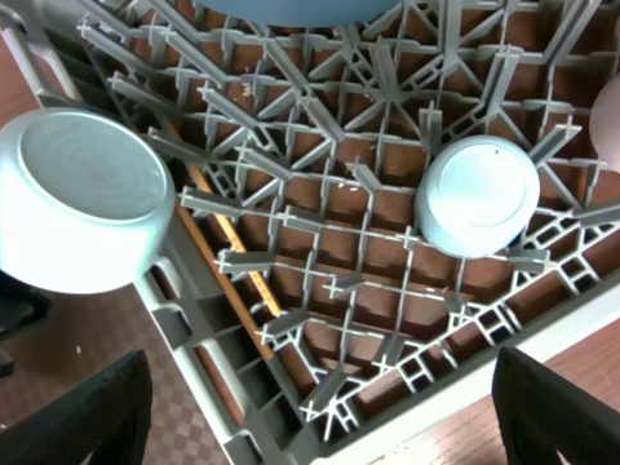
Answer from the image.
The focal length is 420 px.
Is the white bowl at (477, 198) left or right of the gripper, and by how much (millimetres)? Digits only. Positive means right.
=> 78
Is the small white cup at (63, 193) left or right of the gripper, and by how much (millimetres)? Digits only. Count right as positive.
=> -140
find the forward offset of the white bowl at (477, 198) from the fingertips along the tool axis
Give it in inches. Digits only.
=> 5.3
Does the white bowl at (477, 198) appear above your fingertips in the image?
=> yes
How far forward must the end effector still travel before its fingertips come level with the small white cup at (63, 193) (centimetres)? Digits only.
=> 13.8
